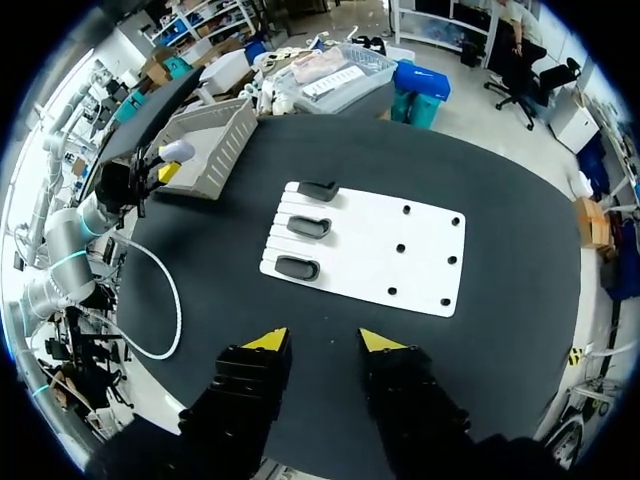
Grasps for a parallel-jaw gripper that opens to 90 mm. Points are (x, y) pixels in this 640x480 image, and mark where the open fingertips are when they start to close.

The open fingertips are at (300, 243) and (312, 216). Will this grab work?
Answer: Yes

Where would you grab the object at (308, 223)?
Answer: [[307, 246], [316, 215]]

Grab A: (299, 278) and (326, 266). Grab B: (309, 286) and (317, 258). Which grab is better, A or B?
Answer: B

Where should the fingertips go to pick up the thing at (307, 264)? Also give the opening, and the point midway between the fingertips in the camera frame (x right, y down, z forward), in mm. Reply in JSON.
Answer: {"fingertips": [[296, 286], [305, 252]], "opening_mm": 50, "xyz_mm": [-33, 26, 297]}

